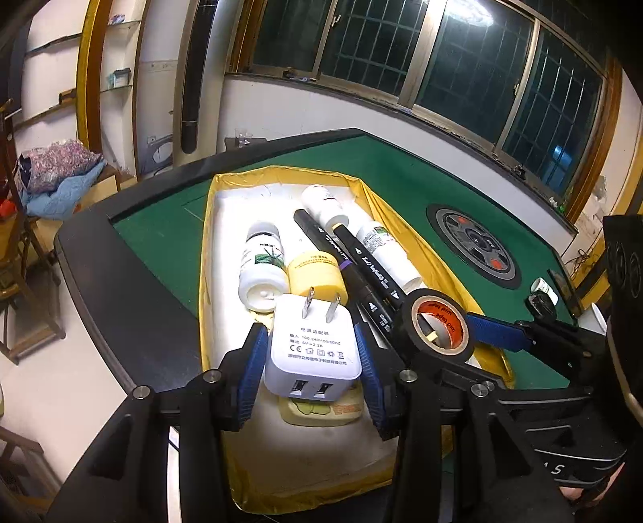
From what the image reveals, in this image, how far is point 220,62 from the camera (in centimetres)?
120.7

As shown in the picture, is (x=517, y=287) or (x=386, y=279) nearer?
(x=386, y=279)

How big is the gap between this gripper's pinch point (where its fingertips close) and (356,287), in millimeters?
71

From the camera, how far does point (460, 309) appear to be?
0.487 feet

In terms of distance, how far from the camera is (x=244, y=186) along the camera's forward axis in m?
0.263

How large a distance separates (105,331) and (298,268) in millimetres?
148

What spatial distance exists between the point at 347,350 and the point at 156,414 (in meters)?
0.084

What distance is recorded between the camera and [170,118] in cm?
147.7

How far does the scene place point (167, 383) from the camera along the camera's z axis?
11.9cm

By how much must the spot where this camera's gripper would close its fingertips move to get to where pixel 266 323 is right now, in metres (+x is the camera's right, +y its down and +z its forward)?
(-0.029, 0.005, 0.032)

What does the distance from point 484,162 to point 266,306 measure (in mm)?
1480

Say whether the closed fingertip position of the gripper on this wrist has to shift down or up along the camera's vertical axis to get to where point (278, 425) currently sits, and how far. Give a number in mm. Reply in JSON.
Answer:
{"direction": "down", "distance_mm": 55}

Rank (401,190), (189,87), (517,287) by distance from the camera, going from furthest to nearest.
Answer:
(189,87) > (401,190) > (517,287)

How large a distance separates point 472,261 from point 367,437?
30.9 cm

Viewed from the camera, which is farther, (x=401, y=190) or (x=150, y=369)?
(x=401, y=190)

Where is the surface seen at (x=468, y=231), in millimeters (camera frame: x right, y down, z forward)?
(299, -63, 395)

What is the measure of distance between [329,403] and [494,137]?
1.677 metres

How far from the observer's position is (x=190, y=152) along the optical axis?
5.041 ft

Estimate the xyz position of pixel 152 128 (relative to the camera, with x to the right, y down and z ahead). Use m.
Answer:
(-1.197, -1.042, 1.402)

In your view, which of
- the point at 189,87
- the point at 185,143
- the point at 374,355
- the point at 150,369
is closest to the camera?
the point at 374,355

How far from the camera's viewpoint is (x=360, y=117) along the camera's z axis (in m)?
1.281

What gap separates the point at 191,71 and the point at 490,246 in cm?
180.6

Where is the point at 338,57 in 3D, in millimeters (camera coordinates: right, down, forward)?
(196, -1424, 1261)

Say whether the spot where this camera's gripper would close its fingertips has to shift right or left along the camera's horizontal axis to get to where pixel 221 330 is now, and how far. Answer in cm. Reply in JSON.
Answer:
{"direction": "left", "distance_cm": 5.7}

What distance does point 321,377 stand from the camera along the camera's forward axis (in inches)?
3.79

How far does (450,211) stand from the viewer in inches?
17.29
